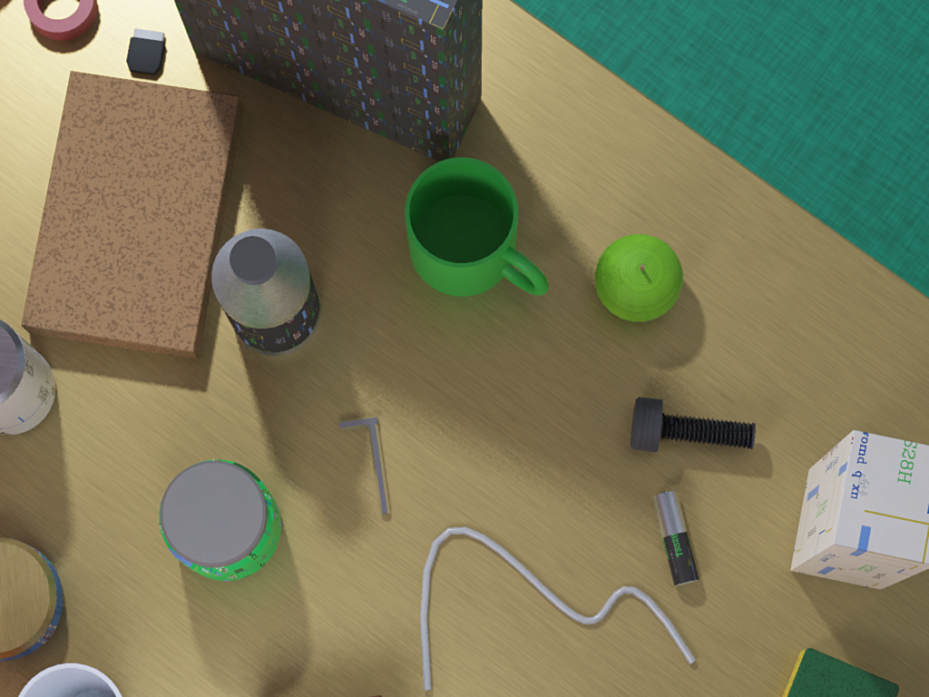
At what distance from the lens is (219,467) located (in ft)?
5.059

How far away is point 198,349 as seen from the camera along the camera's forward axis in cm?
164.2

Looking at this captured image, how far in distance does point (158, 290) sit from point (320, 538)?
0.693ft

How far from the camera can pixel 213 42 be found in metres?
1.637

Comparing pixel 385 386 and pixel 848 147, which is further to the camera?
pixel 848 147

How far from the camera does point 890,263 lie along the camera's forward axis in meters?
2.281

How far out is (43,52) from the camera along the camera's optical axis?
1693 mm

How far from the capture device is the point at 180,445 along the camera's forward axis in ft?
5.381

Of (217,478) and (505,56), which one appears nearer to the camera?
(217,478)

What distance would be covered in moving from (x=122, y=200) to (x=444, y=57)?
0.330 meters

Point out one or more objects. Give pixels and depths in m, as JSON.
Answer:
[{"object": "jar", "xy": [220, 520], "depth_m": 1.536}, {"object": "battery", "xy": [675, 537], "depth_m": 1.608}]

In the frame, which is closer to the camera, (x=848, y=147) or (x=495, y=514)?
(x=495, y=514)

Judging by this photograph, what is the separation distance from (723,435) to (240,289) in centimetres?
36.2

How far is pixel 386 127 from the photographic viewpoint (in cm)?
164.9

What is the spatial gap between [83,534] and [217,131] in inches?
12.00

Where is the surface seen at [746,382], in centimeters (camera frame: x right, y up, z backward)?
(20.3, -2.5, -164.7)

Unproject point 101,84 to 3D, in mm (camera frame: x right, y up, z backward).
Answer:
(-264, 191, -1655)

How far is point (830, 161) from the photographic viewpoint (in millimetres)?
2300
